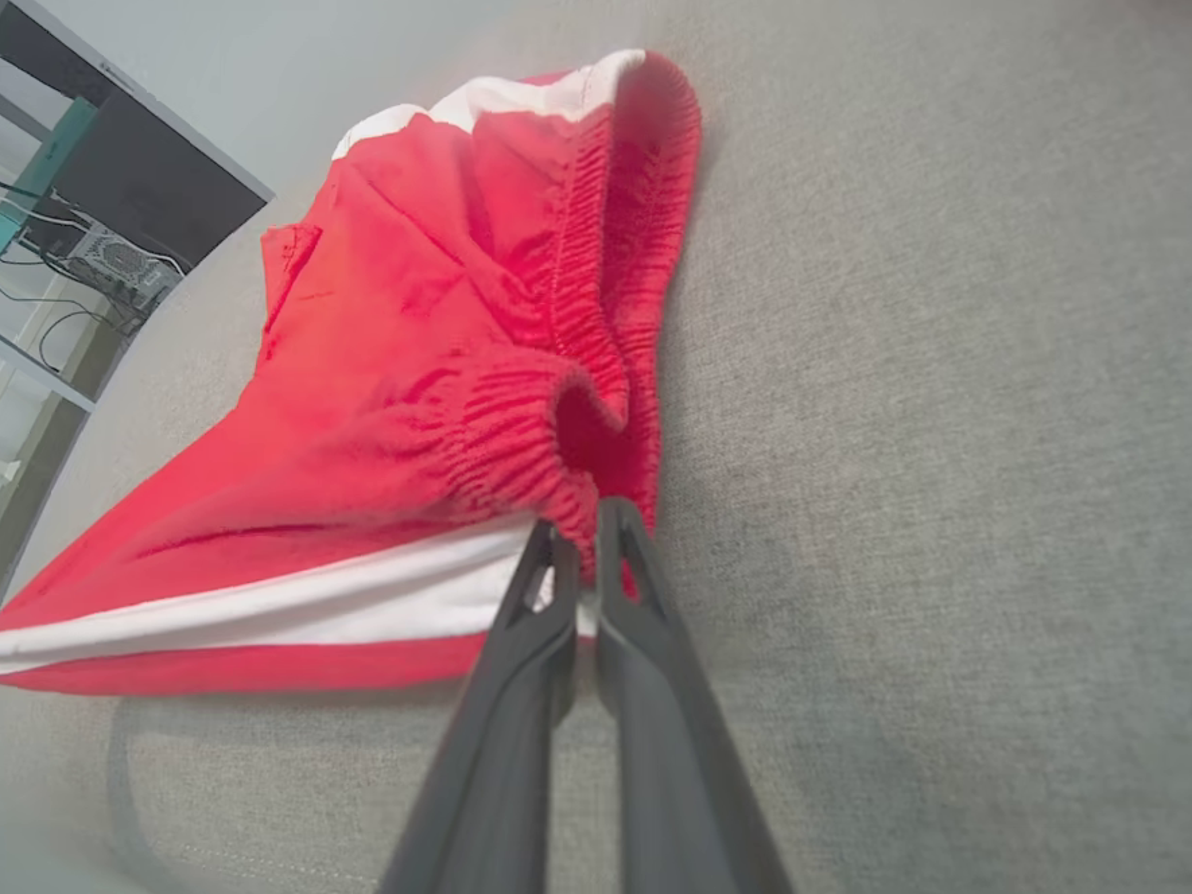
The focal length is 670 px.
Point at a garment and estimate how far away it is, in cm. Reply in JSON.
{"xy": [299, 566], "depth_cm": 18.2}
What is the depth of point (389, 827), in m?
0.20
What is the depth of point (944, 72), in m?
0.17
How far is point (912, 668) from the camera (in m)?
0.13
